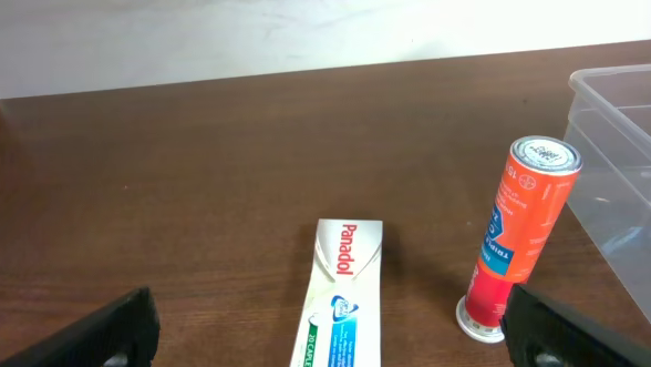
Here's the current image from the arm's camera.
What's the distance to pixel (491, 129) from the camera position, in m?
0.408
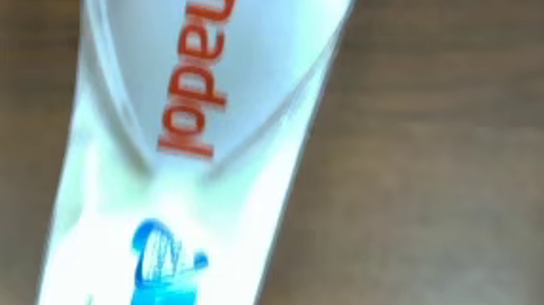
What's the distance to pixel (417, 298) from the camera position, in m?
0.175
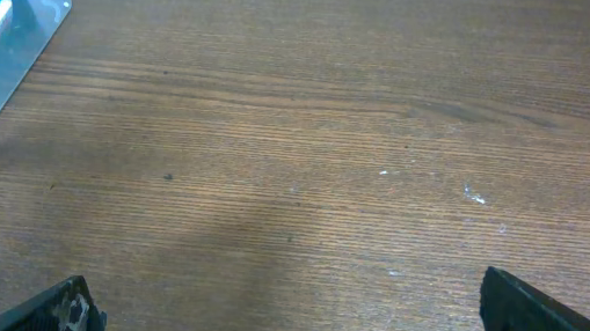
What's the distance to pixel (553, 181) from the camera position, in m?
0.237
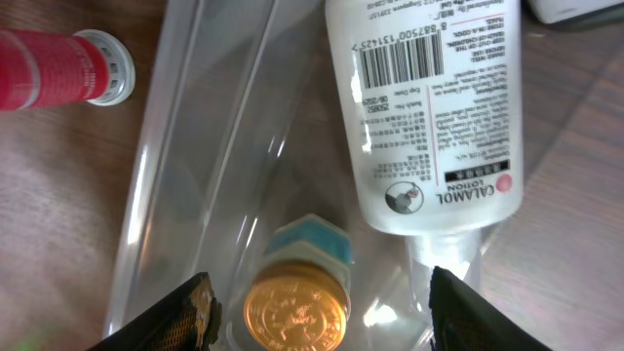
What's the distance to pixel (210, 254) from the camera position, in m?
0.181
